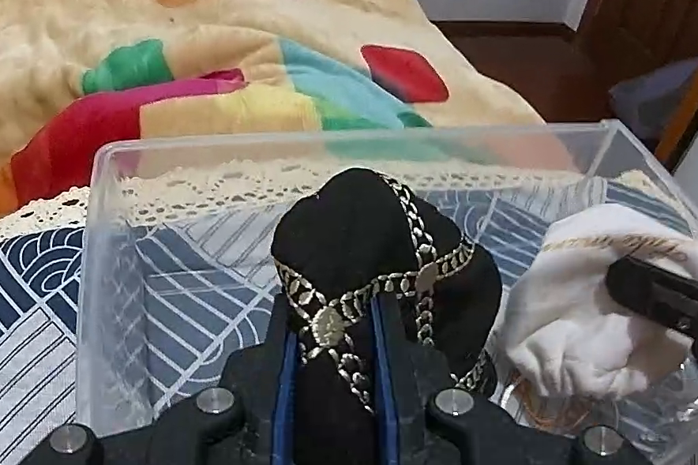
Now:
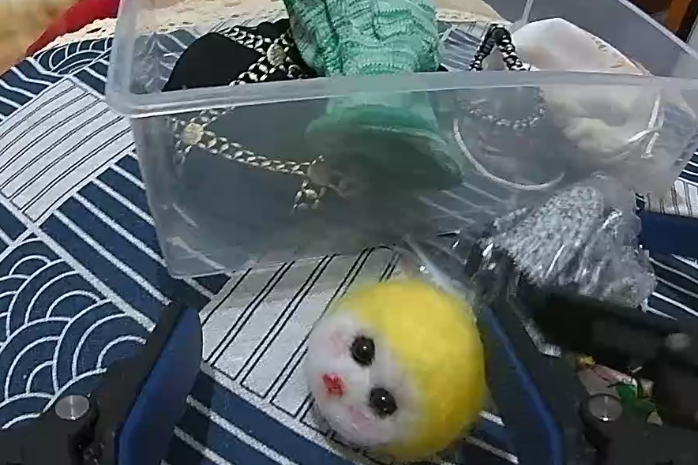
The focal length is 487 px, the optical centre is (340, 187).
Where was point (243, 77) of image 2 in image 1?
hidden
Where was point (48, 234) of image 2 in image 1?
out of view
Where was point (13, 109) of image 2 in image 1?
out of view
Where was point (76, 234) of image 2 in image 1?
out of view
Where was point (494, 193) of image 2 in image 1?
out of view
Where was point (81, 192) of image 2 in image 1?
out of view
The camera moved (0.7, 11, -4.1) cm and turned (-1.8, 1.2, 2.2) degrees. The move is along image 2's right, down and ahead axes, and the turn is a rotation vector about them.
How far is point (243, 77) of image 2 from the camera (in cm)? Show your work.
In image 1: hidden, so can't triangulate
Depth ≈ 17.9 cm
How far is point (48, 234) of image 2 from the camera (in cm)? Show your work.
In image 1: out of view, so can't triangulate
Depth ≈ 15.4 cm
